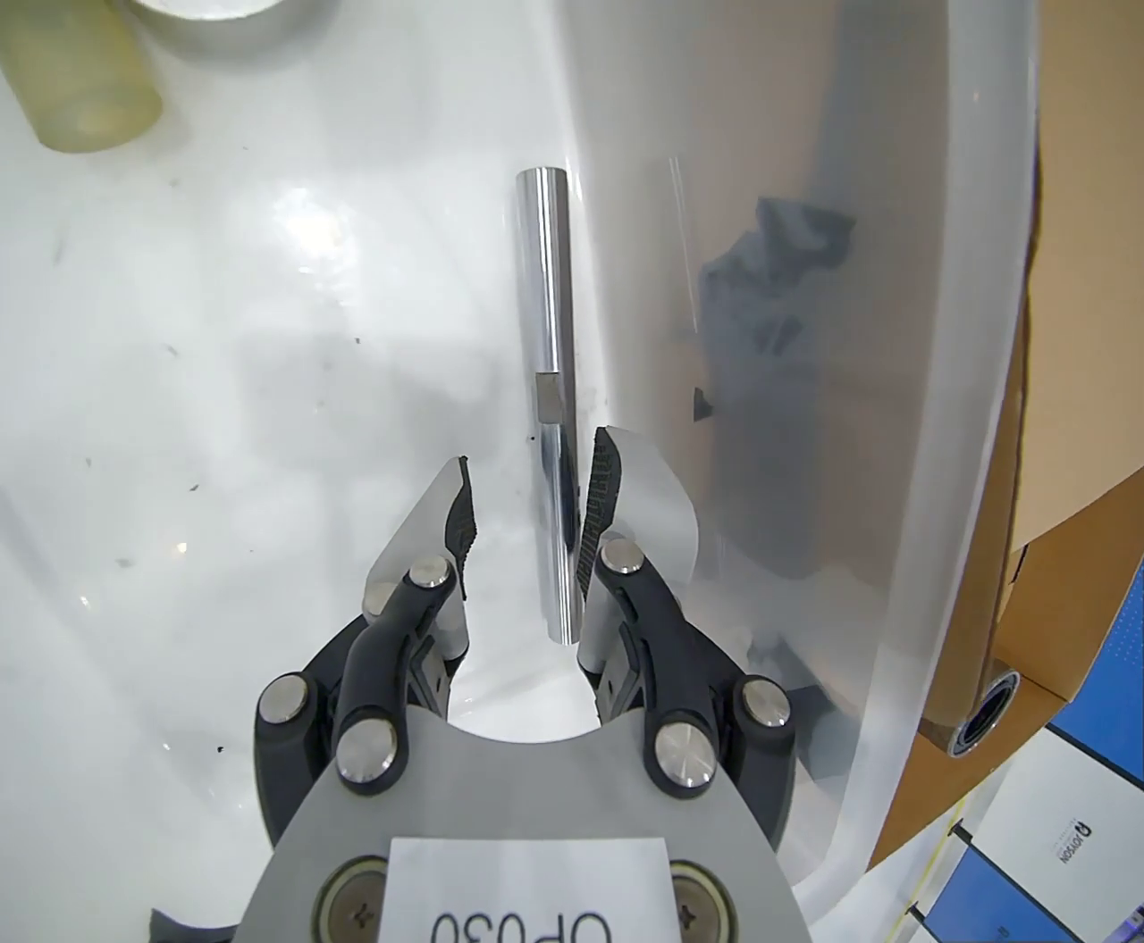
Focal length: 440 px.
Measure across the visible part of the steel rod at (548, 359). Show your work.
True span: about 15.7 cm
Endpoints: (541, 167), (559, 642)
Span in the image = sqrt((559 - 541)^2 + (642 - 167)^2) = 475 px
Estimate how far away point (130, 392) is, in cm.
11.0
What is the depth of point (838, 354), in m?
0.071
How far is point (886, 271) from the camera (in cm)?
6.0
